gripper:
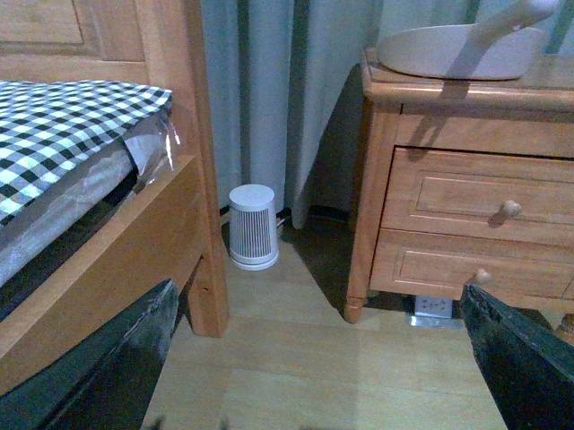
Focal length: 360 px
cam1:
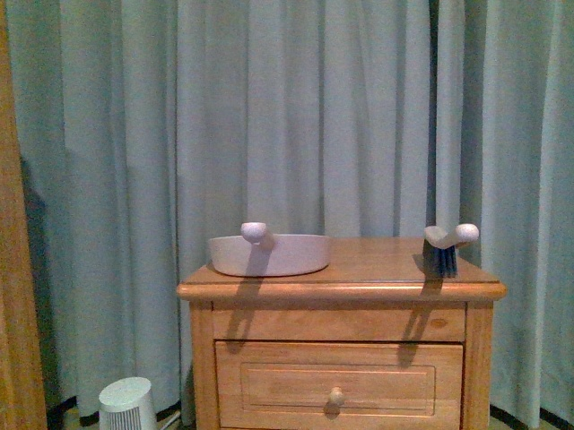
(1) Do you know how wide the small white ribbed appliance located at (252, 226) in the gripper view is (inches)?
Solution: Around 4.5 in, I'd say.
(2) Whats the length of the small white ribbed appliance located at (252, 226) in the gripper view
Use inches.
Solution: around 8.8 in
